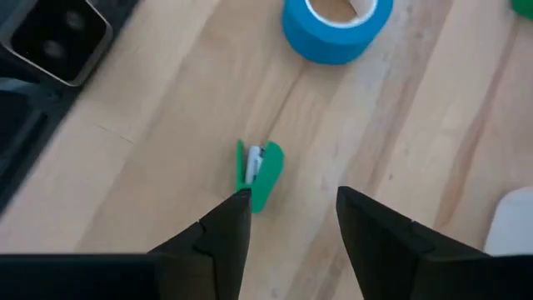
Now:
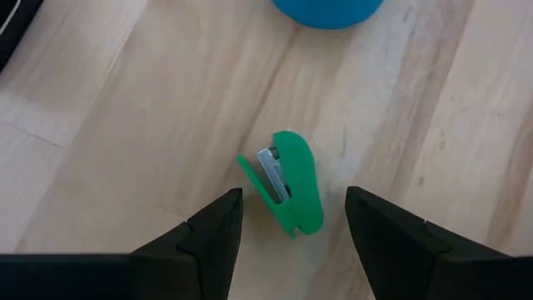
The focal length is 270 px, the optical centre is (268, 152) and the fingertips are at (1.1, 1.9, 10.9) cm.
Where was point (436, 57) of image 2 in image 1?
[405, 89]
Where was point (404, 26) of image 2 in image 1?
[383, 65]
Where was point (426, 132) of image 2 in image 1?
[395, 143]
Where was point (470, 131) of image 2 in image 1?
[427, 143]
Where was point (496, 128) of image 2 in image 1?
[445, 142]
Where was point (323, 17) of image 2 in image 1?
[325, 57]
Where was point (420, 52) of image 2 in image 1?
[393, 85]
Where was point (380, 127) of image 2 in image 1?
[362, 138]
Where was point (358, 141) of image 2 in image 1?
[346, 147]
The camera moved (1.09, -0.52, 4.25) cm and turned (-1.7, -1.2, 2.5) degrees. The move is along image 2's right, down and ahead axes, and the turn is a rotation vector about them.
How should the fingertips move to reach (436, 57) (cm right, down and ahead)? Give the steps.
Same point in image 1: (405, 89)
Lens distortion: small
With the camera's turn undone = (405, 89) rotated by (1.7, 1.2, -2.5) degrees = (410, 74)
Disparity in x = 410 - 436 = -26 px
Pixels from centre = 410 - 268 = 142 px
Depth = (focal length · move right - pixels from centre · move ahead) / disparity = (270 · 1.09 - 142 · 4.25) / (-26) = (294.3 - 603.5) / (-26) = -309.2 / (-26) = 11.9 cm
Right of the camera = (x - centre x) · depth / focal length = (436 - 268) · 11.9 / 270 = 7.4 cm
Down from the camera = (y - centre y) · depth / focal length = (57 - 152) · 11.9 / 270 = -4.2 cm
From the fingertips = (right, down, depth) - fingertips = (7.4, -4.2, 11.9) - (1.1, 1.9, 10.9) = (6.3, -6.1, 1.0) cm
Between the fingers? no
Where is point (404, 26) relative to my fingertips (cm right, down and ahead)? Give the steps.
Same point in image 1: (383, 65)
Lens distortion: small
With the camera's turn undone = (383, 65) rotated by (1.7, 1.2, -2.5) degrees = (387, 50)
Disparity in y = 50 - 26 = 24 px
Pixels from centre = 50 - 152 = -102 px
Depth = (focal length · move down - pixels from centre · move ahead) / disparity = (270 · (-0.52) - (-102) · 4.25) / 24 = (-140.4 - (-433.5)) / 24 = 293.1 / 24 = 12.2 cm
Right of the camera = (x - centre x) · depth / focal length = (404 - 268) · 12.2 / 270 = 6.1 cm
Down from the camera = (y - centre y) · depth / focal length = (26 - 152) · 12.2 / 270 = -5.7 cm
From the fingertips = (right, down, depth) - fingertips = (6.1, -5.7, 12.2) - (1.1, 1.9, 10.9) = (5.0, -7.6, 1.3) cm
Between the fingers? no
